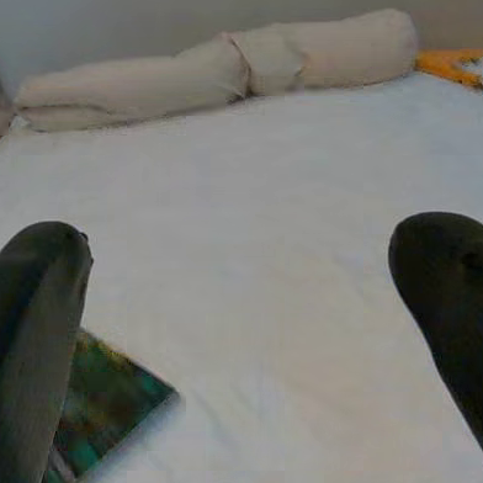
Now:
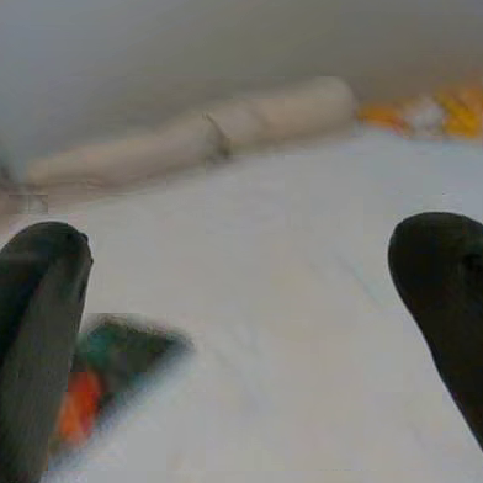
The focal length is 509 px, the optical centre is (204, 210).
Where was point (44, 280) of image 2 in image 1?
on the gripper
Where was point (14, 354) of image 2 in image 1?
on the gripper
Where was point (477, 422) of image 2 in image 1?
on the gripper
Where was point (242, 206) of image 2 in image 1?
[266, 170]
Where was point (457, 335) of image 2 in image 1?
on the gripper
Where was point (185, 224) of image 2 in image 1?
[193, 186]
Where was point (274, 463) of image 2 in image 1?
out of view
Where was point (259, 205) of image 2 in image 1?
[289, 171]
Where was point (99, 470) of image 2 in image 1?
out of view
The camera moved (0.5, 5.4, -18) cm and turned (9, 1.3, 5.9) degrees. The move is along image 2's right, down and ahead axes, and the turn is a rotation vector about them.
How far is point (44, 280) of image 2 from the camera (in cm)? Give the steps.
In image 1: it moves with the camera, so can't triangulate
Estimated depth: about 7.8 cm
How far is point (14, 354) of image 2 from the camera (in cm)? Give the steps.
In image 1: it moves with the camera, so can't triangulate
Estimated depth: about 6.5 cm
